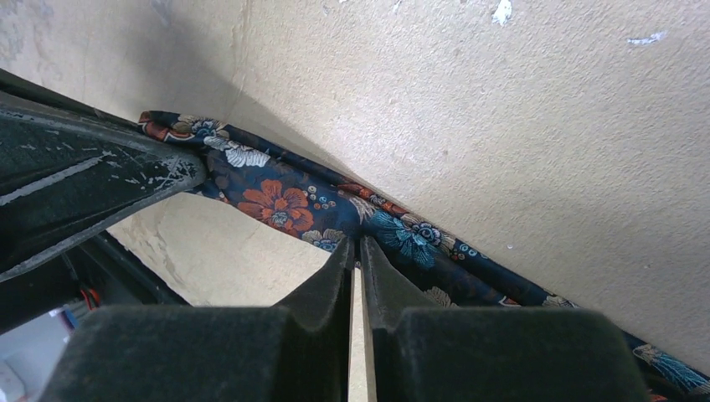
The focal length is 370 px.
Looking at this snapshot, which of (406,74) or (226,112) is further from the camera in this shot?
(226,112)

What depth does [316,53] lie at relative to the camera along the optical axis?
0.137 metres

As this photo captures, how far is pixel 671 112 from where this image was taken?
0.307 ft

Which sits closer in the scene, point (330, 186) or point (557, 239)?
point (557, 239)

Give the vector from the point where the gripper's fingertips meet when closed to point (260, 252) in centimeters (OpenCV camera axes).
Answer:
(-5.2, 0.9, 4.4)

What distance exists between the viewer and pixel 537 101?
0.107 metres

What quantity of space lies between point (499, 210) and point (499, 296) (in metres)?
0.030

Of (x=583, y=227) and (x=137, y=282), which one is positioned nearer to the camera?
(x=583, y=227)

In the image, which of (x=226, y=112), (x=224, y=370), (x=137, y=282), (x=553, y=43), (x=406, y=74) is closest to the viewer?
(x=224, y=370)

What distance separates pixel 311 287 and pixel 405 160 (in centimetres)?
6.4

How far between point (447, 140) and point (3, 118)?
0.139 m

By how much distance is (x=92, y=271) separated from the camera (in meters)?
0.279

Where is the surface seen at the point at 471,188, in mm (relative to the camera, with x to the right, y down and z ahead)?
(38, -6, 126)

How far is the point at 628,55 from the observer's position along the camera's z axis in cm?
9.4

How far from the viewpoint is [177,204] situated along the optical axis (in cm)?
21.6

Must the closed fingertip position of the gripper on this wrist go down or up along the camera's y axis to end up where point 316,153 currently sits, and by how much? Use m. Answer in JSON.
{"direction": "up", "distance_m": 0.038}

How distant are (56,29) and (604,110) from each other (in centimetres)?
28.4

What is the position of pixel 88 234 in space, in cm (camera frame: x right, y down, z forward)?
(-10.2, 1.0, 13.4)

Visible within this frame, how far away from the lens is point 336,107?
141 mm

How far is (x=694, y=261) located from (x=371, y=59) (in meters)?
0.116

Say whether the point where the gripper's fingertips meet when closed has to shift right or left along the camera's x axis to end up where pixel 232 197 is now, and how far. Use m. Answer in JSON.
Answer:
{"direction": "left", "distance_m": 0.055}

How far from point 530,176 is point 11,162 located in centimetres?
16.8

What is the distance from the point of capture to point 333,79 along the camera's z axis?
137 millimetres

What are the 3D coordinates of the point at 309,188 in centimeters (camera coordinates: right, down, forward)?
(-2.1, -0.7, 14.4)

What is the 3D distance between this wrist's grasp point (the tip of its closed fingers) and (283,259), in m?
0.055

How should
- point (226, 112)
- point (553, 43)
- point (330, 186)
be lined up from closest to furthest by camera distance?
1. point (553, 43)
2. point (330, 186)
3. point (226, 112)

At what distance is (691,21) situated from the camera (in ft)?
0.283
